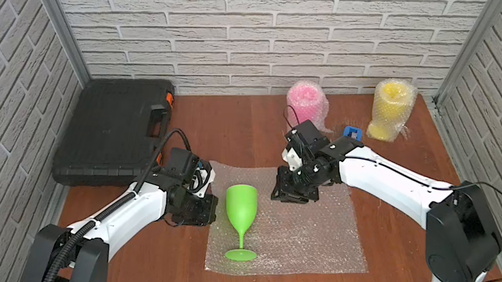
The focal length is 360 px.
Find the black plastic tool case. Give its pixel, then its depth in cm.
(112, 134), 103.0 cm
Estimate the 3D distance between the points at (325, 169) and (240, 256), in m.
0.34
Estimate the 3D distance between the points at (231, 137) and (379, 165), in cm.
58.9
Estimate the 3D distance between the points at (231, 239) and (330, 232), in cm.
25.1
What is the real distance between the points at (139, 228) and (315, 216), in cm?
51.7
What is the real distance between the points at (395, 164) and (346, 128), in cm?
49.9
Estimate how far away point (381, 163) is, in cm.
59.6
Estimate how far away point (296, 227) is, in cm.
93.2
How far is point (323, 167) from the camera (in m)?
0.66
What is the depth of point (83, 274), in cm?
43.8
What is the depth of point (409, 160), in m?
1.08
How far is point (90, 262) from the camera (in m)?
0.44
